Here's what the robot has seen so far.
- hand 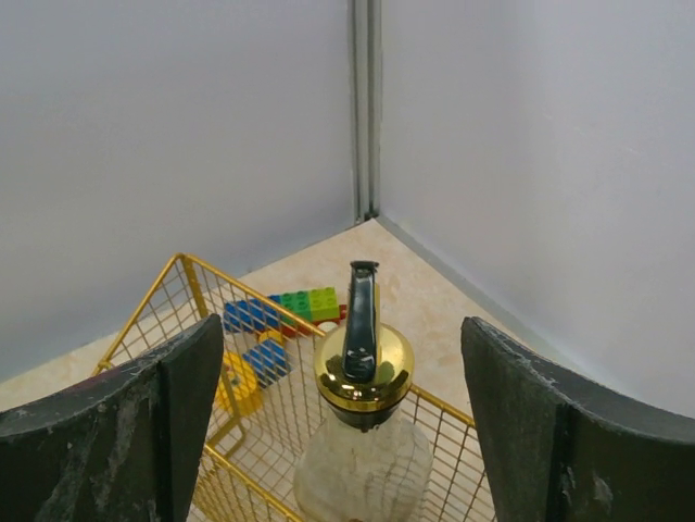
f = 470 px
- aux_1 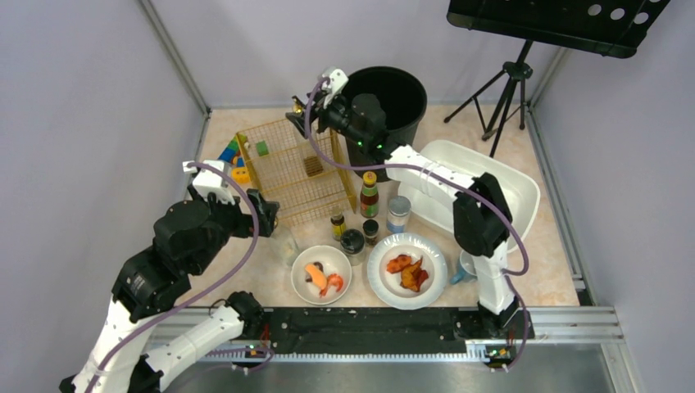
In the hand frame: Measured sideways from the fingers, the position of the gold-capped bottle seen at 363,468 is 8 mm right.
